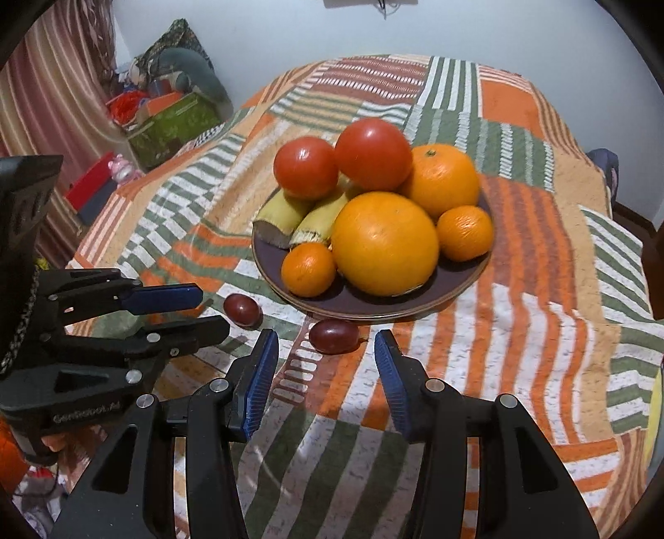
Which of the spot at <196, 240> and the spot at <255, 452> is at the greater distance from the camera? spot at <196, 240>
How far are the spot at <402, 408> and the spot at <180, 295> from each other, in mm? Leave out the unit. 147
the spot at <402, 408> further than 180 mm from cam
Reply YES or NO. NO
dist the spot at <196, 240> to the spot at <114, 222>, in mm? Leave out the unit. 194
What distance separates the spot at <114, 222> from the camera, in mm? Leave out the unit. 275
